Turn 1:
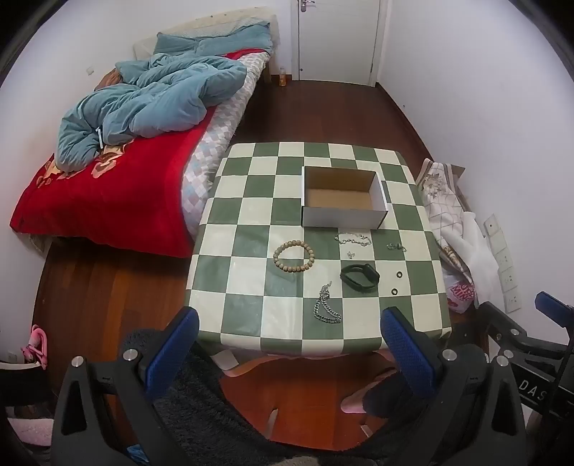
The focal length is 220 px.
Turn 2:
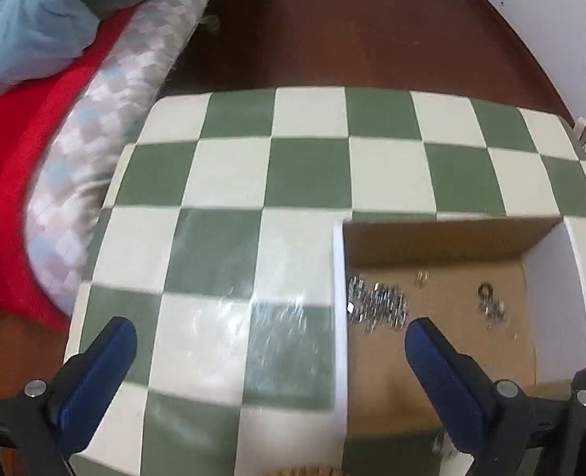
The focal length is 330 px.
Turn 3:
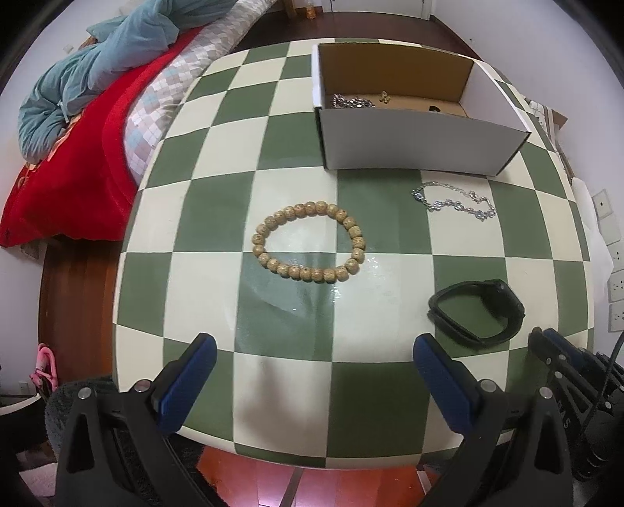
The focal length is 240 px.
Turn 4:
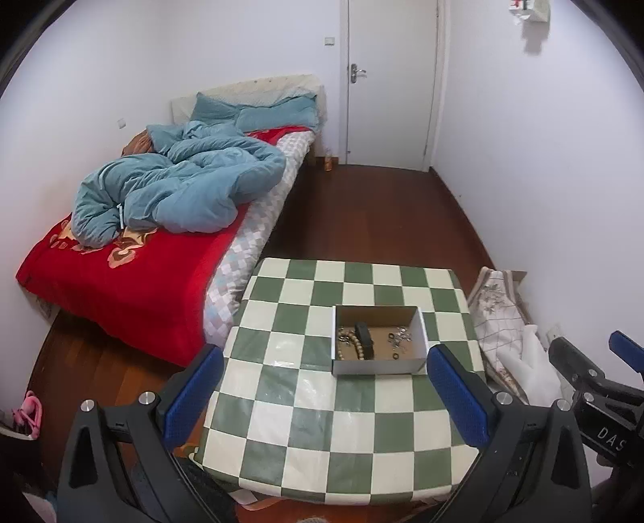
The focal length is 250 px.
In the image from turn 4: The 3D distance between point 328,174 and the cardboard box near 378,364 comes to 203.2 cm.
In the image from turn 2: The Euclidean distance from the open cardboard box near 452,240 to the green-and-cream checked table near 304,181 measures 13.8 cm.
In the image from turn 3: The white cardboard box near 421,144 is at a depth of 15.8 cm.
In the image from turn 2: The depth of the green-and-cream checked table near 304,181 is 28.7 cm.
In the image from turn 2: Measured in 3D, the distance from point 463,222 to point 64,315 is 45.0 cm.
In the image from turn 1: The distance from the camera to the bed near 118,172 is 54.6 cm.
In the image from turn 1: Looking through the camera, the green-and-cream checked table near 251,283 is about 42.8 cm away.
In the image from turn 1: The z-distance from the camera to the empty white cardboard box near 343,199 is 52.5 cm.
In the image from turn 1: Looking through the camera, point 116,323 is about 77.6 cm away.
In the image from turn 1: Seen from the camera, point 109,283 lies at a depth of 87.0 cm.
